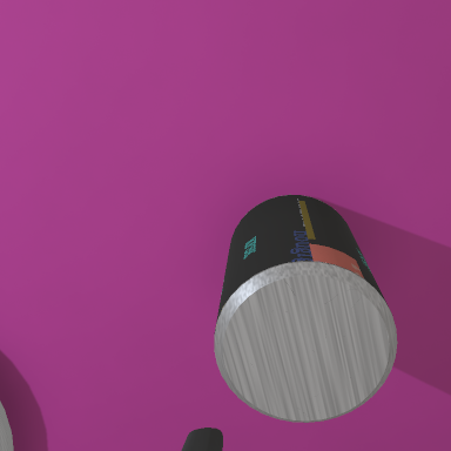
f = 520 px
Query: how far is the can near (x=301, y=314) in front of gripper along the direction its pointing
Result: 10.2 cm.
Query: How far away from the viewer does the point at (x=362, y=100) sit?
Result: 28.4 cm.
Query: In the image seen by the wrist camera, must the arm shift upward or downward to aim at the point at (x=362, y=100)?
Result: Up.
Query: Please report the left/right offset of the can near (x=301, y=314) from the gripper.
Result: 0.6 cm to the left.
